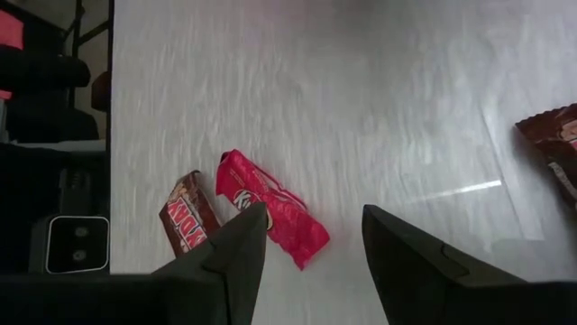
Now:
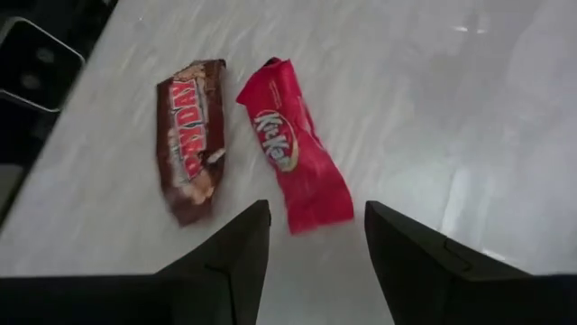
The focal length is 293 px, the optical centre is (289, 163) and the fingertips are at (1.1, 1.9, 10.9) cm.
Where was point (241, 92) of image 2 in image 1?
[216, 186]
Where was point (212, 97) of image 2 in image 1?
[198, 203]
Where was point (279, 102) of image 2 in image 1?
[242, 182]
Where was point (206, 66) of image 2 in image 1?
[185, 182]
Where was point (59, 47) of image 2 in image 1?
[89, 221]
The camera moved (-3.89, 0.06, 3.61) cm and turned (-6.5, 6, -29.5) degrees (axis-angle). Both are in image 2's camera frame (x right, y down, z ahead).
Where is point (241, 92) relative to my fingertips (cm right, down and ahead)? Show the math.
In image 1: (216, 186)
Lens distortion: small
Corrected for the turn = (216, 186) rotated by (6.5, -6, 29.5) degrees = (190, 106)
Parallax in x = 190 - 241 = -51 px
Pixels from centre = 190 - 289 = -99 px
Depth = (focal length * move right - pixels from centre * move ahead) / parallax = (293 * (-3.89) - (-99) * 3.61) / (-51) = (-1139.77 - (-357.39)) / (-51) = -782.38 / (-51) = 15.3 cm
Right of the camera = (x - centre x) * depth / focal length = (241 - 289) * 15.3 / 293 = -2.5 cm
Down from the camera = (y - centre y) * depth / focal length = (92 - 163) * 15.3 / 293 = -3.7 cm
Offset = (right, down, depth) - fingertips = (-2.5, -3.7, 15.3) - (1.1, 1.9, 10.9) = (-3.6, -5.6, 4.4) cm
Would closing now pinch that exact spot? no
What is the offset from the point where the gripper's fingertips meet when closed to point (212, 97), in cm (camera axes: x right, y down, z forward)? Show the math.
In image 1: (198, 203)
Lens distortion: small
Corrected for the turn = (198, 203) rotated by (6.5, -6, 29.5) degrees = (165, 112)
Parallax in x = 165 - 212 = -47 px
Pixels from centre = 165 - 289 = -124 px
Depth = (focal length * move right - pixels from centre * move ahead) / parallax = (293 * (-3.89) - (-124) * 3.61) / (-47) = (-1139.77 - (-447.64)) / (-47) = -692.13 / (-47) = 14.7 cm
Right of the camera = (x - centre x) * depth / focal length = (212 - 289) * 14.7 / 293 = -3.9 cm
Down from the camera = (y - centre y) * depth / focal length = (97 - 163) * 14.7 / 293 = -3.3 cm
Offset = (right, down, depth) - fingertips = (-3.9, -3.3, 14.7) - (1.1, 1.9, 10.9) = (-5.0, -5.2, 3.8) cm
Would closing now pinch that exact spot? no
